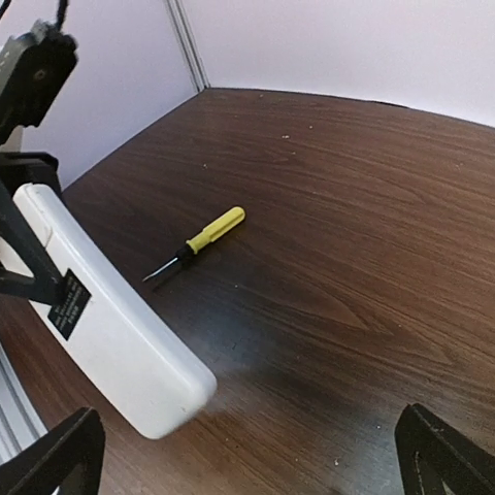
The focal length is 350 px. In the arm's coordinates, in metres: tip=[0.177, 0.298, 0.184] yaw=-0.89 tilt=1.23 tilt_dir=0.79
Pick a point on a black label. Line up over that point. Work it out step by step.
Black label: at (65, 315)
Going straight down, the gripper lands at: (322, 487)
Gap right in the image ≈ -0.085 m
Gap up in the image ≈ 0.052 m
Image right, in the arm's axes = (cos(yaw), sin(yaw)) = (cos(-0.89), sin(-0.89)) = (0.629, -0.777)
Image up, in the arm's axes = (-sin(yaw), cos(yaw)) = (0.777, 0.629)
Move = gap right × image right + gap up × image up = -0.085 × (0.629, -0.777) + 0.052 × (0.777, 0.629) = (-0.013, 0.099) m
Target = tip + move = (0.177, 0.298) + (-0.013, 0.099) = (0.164, 0.397) m
Distance to move = √((-0.013)² + 0.099²) = 0.100 m
Lined up to begin with (within 0.02 m)? 0.100 ≥ 0.02, so no
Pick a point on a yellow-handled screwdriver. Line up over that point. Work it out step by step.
Yellow-handled screwdriver: at (211, 232)
Going straight down, the gripper lands at: (322, 487)
Gap right in the image ≈ -0.090 m
Gap up in the image ≈ 0.278 m
Image right, in the arm's axes = (cos(yaw), sin(yaw)) = (cos(-0.89), sin(-0.89)) = (0.629, -0.777)
Image up, in the arm's axes = (-sin(yaw), cos(yaw)) = (0.777, 0.629)
Move = gap right × image right + gap up × image up = -0.090 × (0.629, -0.777) + 0.278 × (0.777, 0.629) = (0.159, 0.245) m
Target = tip + move = (0.177, 0.298) + (0.159, 0.245) = (0.336, 0.543) m
Distance to move = √(0.159² + 0.245²) = 0.292 m
Lined up to begin with (within 0.02 m)? 0.292 ≥ 0.02, so no
